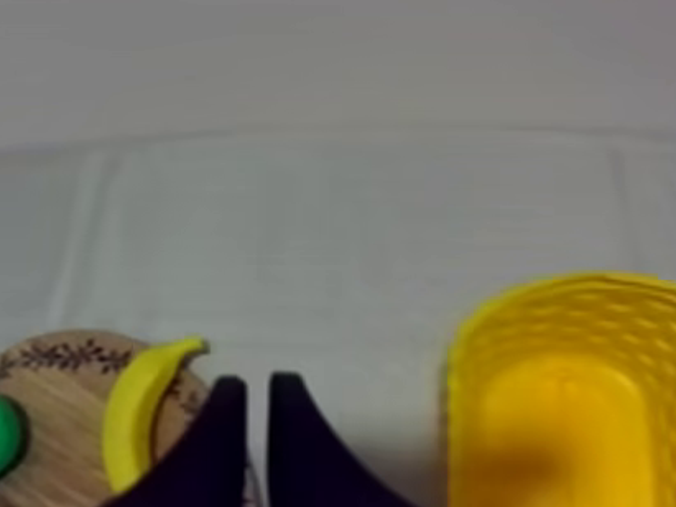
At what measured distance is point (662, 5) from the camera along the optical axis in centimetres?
42.1

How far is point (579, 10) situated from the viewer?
436 mm

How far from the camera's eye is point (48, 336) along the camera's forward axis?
470 mm

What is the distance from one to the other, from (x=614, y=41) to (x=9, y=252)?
550mm

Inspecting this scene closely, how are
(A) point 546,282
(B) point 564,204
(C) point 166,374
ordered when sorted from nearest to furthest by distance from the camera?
1. (A) point 546,282
2. (C) point 166,374
3. (B) point 564,204

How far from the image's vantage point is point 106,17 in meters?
0.468

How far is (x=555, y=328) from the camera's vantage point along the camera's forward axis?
40.1 cm

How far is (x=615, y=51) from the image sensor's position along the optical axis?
46.3 cm

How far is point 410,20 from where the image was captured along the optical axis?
462 millimetres

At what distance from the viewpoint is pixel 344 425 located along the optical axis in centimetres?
42.6

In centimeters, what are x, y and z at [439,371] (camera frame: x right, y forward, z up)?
(7.2, 44.0, -8.2)

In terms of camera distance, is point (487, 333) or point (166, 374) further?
point (166, 374)

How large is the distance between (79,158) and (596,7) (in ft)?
1.553

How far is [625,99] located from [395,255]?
0.245 m

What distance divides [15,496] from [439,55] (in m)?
0.478

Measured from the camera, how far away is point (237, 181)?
536 mm

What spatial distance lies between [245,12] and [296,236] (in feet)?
0.593

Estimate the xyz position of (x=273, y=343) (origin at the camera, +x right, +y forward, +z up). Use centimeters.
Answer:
(-4.7, 46.2, -6.5)

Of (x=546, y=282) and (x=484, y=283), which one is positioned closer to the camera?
(x=546, y=282)

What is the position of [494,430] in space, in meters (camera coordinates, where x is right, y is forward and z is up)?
(0.107, 0.412, -0.118)

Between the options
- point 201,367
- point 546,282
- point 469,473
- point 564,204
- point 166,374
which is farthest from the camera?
point 564,204

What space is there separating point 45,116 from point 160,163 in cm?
13.3

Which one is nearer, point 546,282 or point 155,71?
point 546,282
